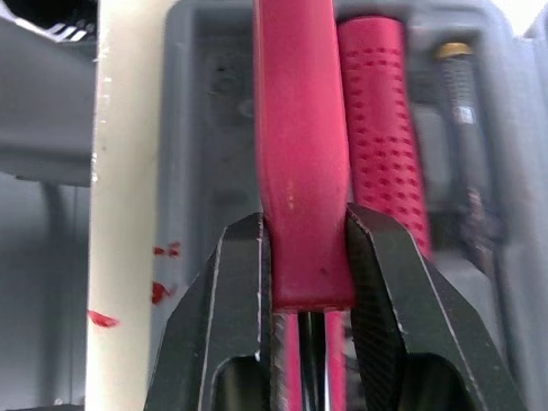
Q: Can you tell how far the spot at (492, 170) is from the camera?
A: 14.5 cm
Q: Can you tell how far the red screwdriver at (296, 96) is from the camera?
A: 9.6 cm
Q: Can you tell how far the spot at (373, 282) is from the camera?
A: 7.1 cm
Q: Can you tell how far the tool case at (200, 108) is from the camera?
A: 15.0 cm
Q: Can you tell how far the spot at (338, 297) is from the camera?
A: 8.1 cm
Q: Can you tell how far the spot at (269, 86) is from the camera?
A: 9.9 cm
